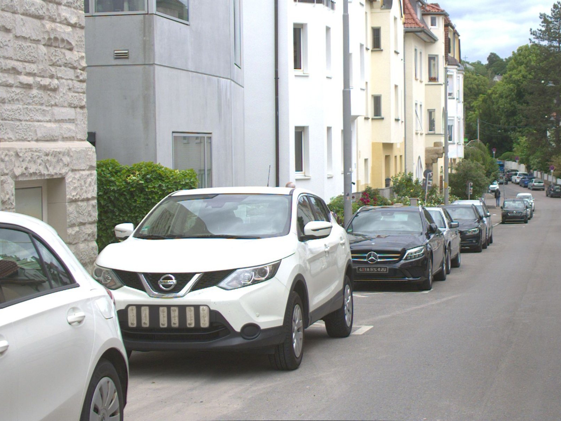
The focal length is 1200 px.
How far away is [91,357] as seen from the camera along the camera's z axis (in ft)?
18.9

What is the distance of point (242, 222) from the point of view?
42.3 ft

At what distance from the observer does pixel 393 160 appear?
2320 inches

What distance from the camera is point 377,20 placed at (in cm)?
5520

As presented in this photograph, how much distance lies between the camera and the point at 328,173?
37452 millimetres

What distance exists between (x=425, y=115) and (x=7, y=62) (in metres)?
57.9

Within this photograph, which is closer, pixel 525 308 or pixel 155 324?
pixel 155 324

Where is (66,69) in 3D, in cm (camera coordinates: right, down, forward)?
(-265, -173, 1492)

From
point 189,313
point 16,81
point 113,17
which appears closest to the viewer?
point 189,313

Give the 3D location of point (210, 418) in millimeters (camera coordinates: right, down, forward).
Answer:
(-478, 1420, 8283)

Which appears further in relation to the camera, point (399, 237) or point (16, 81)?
point (399, 237)

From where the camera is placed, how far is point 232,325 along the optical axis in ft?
31.0

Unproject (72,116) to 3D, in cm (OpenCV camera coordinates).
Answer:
(-261, -117, 1507)

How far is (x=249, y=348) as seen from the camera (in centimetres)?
949

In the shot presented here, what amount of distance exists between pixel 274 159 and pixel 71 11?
21.5 metres

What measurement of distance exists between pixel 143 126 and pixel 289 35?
14267mm

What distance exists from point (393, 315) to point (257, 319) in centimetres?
660

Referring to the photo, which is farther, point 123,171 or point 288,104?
point 288,104

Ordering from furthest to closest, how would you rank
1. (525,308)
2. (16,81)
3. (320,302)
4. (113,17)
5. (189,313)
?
1. (113,17)
2. (525,308)
3. (16,81)
4. (320,302)
5. (189,313)

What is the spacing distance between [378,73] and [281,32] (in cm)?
1999

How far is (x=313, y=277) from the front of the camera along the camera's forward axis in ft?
33.9

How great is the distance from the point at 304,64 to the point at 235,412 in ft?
108

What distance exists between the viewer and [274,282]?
9643mm
